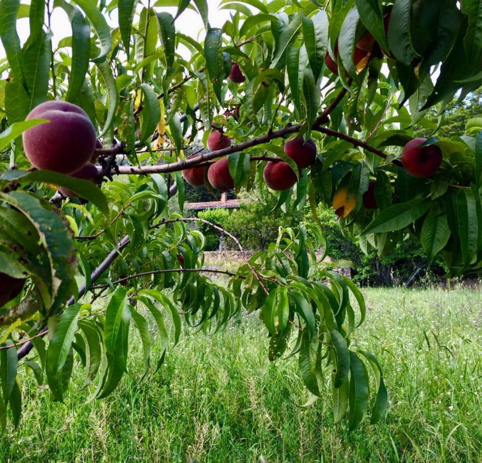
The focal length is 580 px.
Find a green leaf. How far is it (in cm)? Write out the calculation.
Location: (60, 351)
Opposite edges: (55, 398), (70, 306)
Size in pixels = √((70 - 55)² + (398 - 306)²) = 93 px
Real size ≈ 11.7 cm
Distance from the camera = focal length · real size / size in pixels = 580 · 11.7 / 93 = 73.0 cm
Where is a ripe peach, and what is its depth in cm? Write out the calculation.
Location: (60, 137)
Opposite edges: (57, 171), (63, 101)
Size in pixels = √((63 - 57)² + (171 - 101)²) = 70 px
Real size ≈ 7.8 cm
Distance from the camera = focal length · real size / size in pixels = 580 · 7.8 / 70 = 64.6 cm
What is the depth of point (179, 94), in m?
0.743
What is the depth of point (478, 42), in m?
0.661
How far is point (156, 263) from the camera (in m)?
0.873
